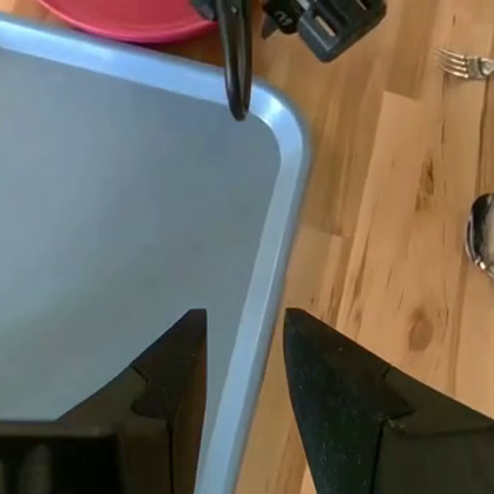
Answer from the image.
Suppose the spoon at (490,237) gets nudged to the right in the picture; would it end up more centred?
(1) yes
(2) no
2
Would swinging the camera right bring the spoon at (490,237) closer to the middle of the image?
(1) no
(2) yes
2
